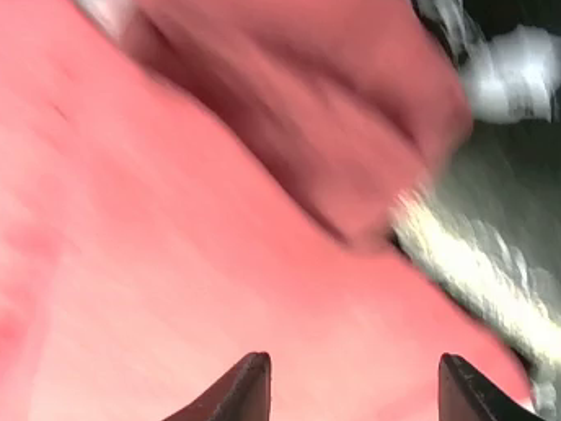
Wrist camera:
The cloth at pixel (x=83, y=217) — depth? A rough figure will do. 22cm.
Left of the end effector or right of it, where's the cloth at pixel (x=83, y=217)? Left.
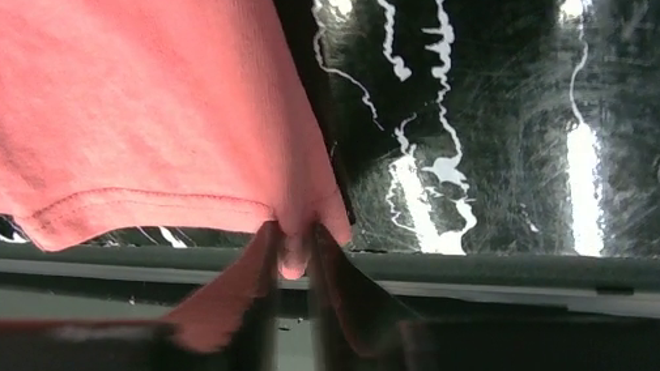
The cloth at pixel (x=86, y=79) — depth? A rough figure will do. 15cm.
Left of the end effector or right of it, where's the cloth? Left.
